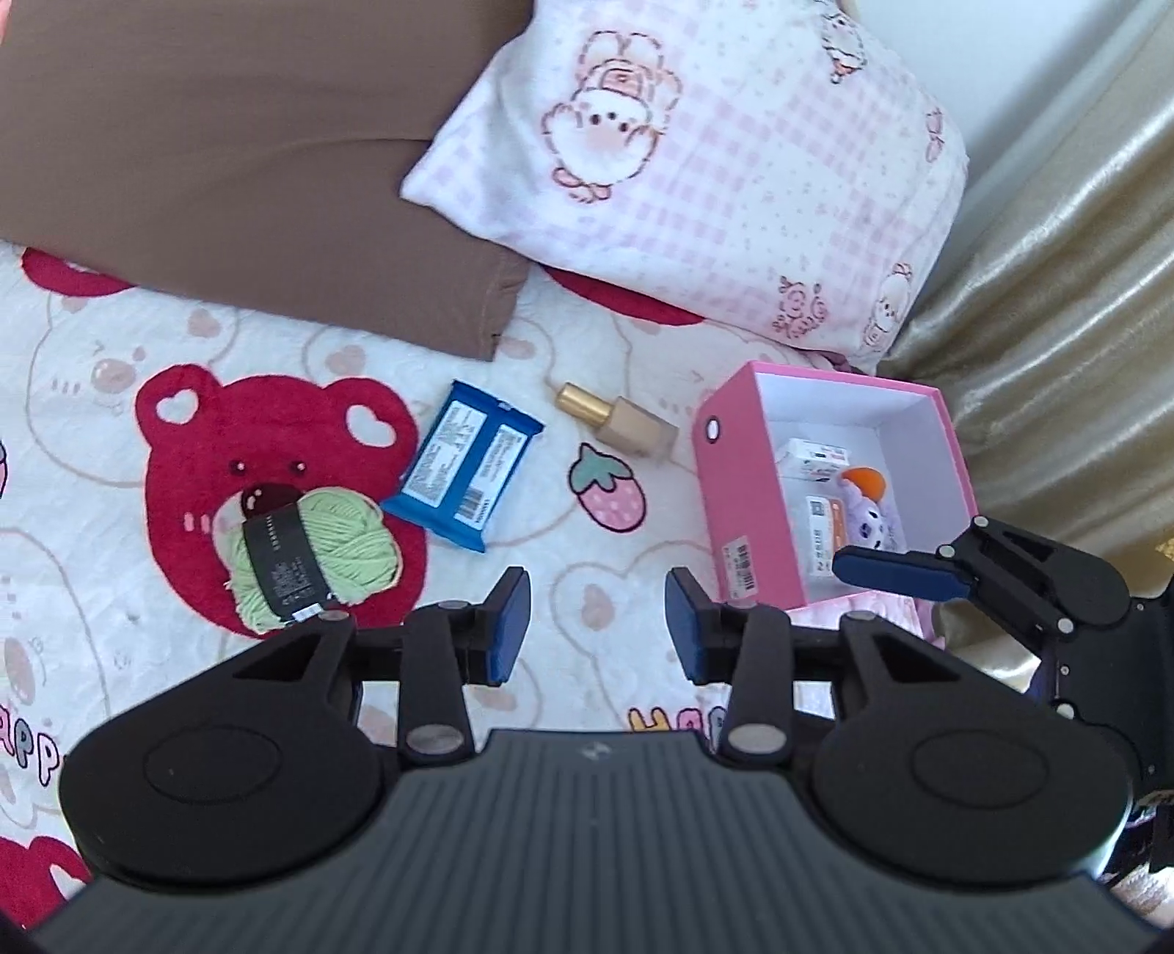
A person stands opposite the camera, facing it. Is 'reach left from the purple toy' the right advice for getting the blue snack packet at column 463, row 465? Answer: no
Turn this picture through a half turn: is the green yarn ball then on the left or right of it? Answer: right
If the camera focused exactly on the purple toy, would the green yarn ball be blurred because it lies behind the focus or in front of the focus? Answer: in front of the focus
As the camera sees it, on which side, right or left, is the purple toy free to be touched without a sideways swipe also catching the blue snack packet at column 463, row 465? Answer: right
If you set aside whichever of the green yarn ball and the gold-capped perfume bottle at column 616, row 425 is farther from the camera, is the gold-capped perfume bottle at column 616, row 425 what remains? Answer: no
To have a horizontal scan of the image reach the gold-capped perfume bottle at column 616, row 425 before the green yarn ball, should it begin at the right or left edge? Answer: right
